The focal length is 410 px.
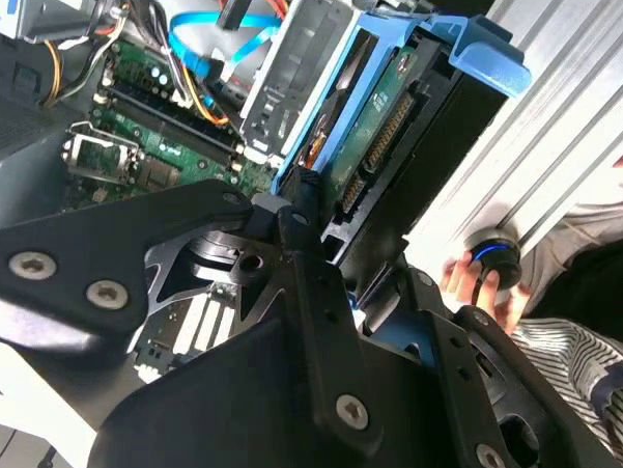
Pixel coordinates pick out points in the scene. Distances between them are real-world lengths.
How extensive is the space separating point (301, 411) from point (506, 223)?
19.85 inches

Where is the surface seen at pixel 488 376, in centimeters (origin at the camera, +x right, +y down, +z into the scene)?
(4.6, 3.7, 10.5)

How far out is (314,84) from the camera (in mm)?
280

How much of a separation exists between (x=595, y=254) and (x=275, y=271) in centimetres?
82.1

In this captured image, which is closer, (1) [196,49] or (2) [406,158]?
(2) [406,158]

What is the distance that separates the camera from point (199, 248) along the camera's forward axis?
0.104m

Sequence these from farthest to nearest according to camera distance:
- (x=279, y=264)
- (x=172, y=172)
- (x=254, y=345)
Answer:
(x=172, y=172), (x=279, y=264), (x=254, y=345)

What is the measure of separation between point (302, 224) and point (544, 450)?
0.257 feet

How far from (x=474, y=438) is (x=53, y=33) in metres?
0.351

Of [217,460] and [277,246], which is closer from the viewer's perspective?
[217,460]

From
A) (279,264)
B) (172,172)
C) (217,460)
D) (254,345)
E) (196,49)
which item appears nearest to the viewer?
(217,460)

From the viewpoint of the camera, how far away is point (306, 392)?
0.214 ft

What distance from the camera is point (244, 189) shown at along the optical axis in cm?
46.8

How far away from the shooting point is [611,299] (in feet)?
2.320

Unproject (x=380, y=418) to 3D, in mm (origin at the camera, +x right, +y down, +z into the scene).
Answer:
(11, 30, 66)

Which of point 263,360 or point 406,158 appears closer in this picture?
point 263,360

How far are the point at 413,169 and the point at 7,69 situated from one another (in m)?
0.475

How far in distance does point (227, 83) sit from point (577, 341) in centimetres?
75.7

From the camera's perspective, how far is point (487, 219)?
0.504 m

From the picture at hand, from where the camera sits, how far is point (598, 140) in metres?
0.450

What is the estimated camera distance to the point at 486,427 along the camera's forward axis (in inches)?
2.91

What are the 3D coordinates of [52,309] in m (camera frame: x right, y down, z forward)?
(-0.039, 0.011, 0.061)

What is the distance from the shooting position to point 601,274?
28.48 inches
